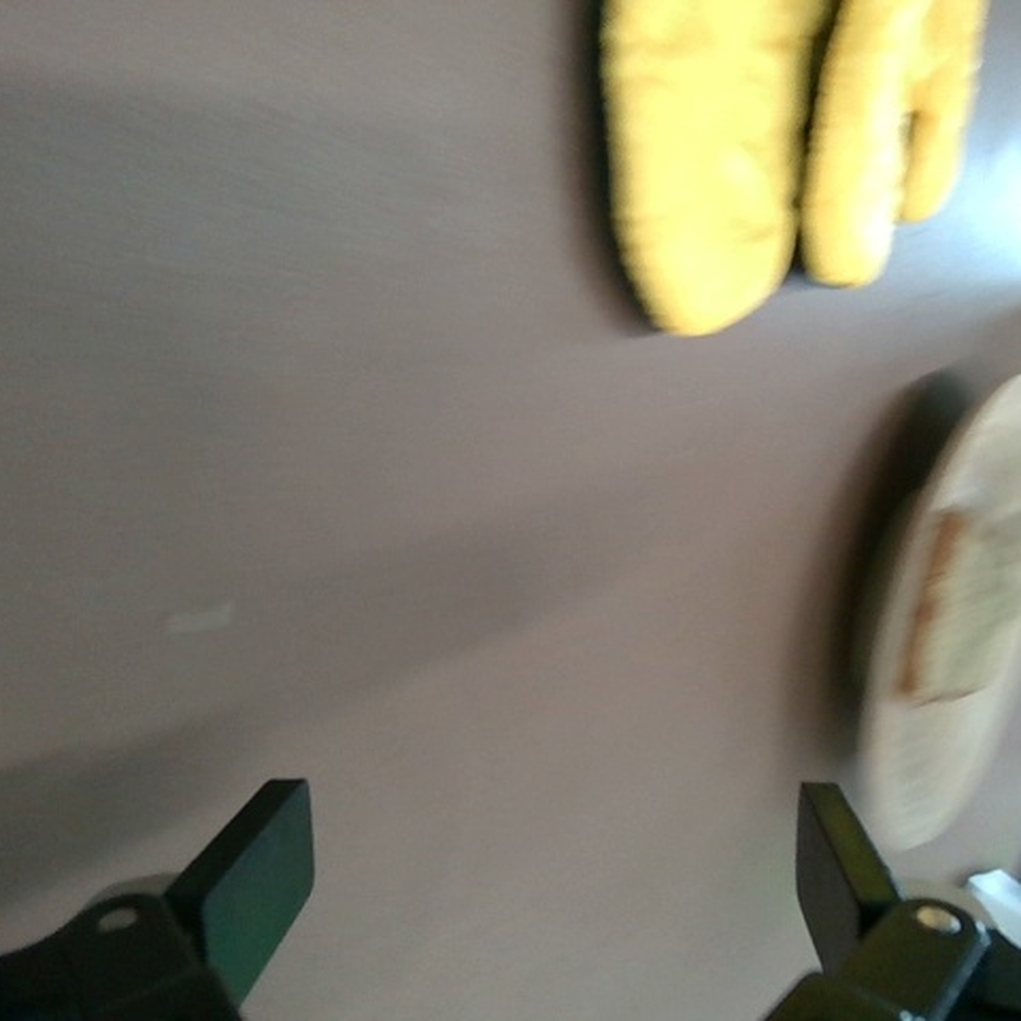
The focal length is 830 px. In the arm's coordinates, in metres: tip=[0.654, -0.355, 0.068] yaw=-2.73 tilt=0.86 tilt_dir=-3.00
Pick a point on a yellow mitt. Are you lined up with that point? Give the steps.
Yellow mitt: at (900, 69)
Where the gripper would land if it went straight down: (351, 709)
Gap right in the image ≈ 0.216 m
Gap up in the image ≈ 0.174 m
Image right, in the arm's axes = (cos(yaw), sin(yaw)) = (cos(-2.73), sin(-2.73)) = (-0.916, -0.400)
Image up, in the arm's axes = (-sin(yaw), cos(yaw)) = (0.400, -0.916)
Move = gap right × image right + gap up × image up = 0.216 × (-0.916, -0.400) + 0.174 × (0.400, -0.916) = (-0.128, -0.246) m
Target = tip + move = (0.654, -0.355) + (-0.128, -0.246) = (0.526, -0.601) m
Distance to move = √((-0.128)² + (-0.246)²) = 0.277 m
Lined up (within 0.02 m)? 0.277 ≥ 0.02, so no
